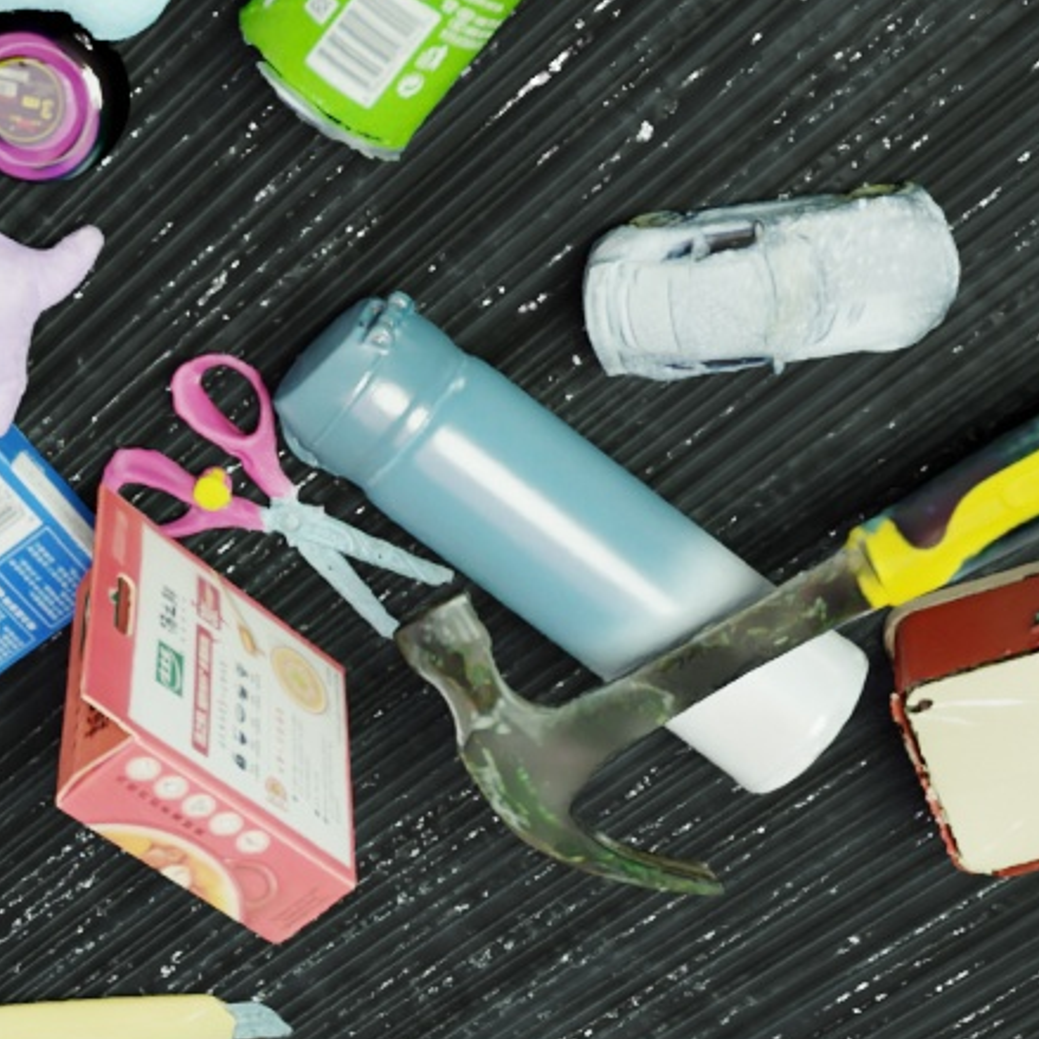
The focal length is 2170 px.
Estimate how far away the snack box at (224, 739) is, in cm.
76.0
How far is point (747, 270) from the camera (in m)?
0.69
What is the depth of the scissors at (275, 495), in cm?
79.0
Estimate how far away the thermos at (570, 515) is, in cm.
75.0
